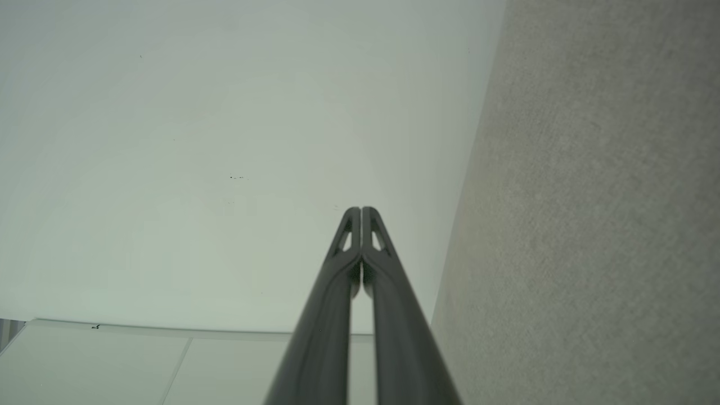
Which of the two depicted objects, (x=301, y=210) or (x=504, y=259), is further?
(x=301, y=210)

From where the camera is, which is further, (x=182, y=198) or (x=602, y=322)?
(x=182, y=198)

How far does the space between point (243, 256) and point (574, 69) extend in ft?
2.396

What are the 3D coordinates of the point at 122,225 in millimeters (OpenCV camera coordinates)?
(-584, 65, 658)

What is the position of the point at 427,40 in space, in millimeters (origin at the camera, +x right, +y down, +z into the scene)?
(123, -283, 482)

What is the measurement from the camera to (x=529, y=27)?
210 mm

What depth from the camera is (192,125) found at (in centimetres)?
54.8

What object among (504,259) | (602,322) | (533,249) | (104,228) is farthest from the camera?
(104,228)

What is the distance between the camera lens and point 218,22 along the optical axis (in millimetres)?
472

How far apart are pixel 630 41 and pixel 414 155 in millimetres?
440

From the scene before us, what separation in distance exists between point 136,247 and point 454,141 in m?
0.816

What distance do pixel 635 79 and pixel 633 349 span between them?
0.449 ft

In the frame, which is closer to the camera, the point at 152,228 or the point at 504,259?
the point at 504,259

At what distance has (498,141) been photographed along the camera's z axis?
25.7 cm

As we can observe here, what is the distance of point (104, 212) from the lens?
640mm

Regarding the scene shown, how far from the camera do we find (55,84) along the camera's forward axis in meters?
0.509

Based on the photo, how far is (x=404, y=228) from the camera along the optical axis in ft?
2.128

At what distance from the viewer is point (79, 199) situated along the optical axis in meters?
0.624

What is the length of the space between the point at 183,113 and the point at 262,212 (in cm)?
26.1

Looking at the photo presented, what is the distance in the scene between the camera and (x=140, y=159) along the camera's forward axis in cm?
58.1

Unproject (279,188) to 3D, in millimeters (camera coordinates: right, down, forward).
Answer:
(-176, -24, 613)

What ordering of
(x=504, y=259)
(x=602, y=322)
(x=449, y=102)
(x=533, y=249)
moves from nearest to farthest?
1. (x=602, y=322)
2. (x=533, y=249)
3. (x=504, y=259)
4. (x=449, y=102)

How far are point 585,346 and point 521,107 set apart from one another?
0.177m
